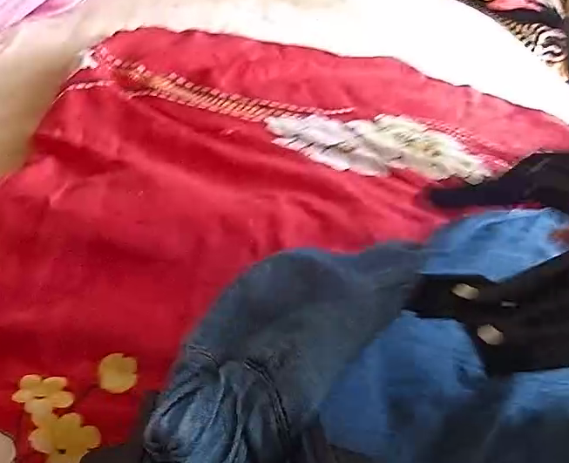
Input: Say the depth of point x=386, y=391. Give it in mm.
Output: Estimated at 209 mm.
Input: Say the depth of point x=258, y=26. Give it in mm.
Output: Estimated at 766 mm.
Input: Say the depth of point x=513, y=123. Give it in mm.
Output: Estimated at 637 mm.
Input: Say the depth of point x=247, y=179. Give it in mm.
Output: Estimated at 345 mm.
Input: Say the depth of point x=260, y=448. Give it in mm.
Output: Estimated at 114 mm.
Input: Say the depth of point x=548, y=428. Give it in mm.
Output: Estimated at 212 mm.
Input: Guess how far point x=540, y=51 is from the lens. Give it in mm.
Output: I'd estimate 1505 mm.
